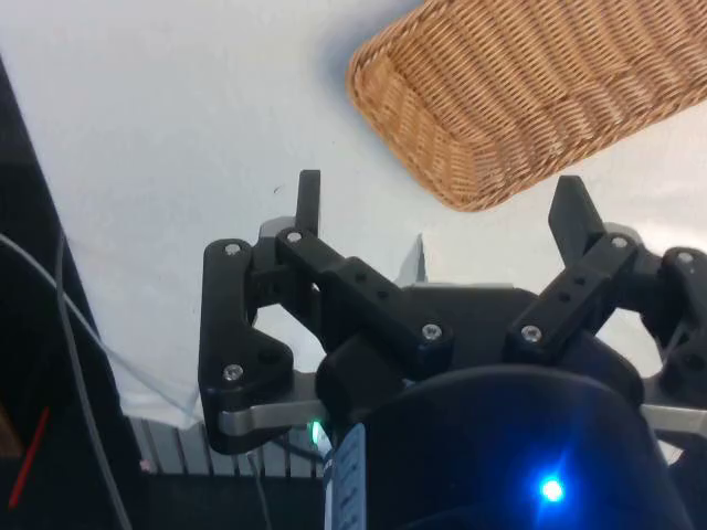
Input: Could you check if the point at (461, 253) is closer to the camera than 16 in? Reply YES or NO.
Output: NO
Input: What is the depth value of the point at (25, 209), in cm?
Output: approximately 150.2 cm
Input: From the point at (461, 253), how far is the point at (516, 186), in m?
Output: approximately 0.151 m
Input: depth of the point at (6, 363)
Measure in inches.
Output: approximately 71.5 in
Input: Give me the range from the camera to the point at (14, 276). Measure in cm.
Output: approximately 165.8 cm
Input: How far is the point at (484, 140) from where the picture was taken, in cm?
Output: approximately 59.6 cm
